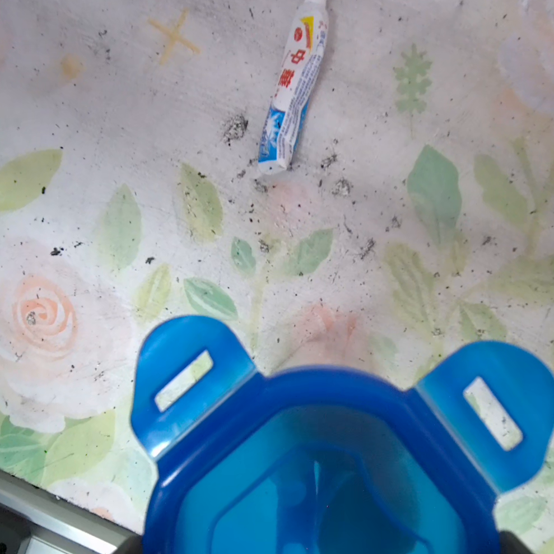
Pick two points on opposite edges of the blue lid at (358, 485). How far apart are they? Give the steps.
Real size ≈ 8.8 cm
Edges: (154, 485), (517, 485)
Size in pixels = 517 - 154 = 363 px
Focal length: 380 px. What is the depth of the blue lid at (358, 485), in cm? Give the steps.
Distance = focal length · real size / size in pixels = 380 · 8.8 / 363 = 9.2 cm
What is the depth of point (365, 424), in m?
0.088
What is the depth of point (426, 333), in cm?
23.1
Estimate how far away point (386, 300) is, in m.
0.229
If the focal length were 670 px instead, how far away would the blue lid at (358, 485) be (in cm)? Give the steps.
Distance = focal length · real size / size in pixels = 670 · 8.8 / 363 = 16.2 cm
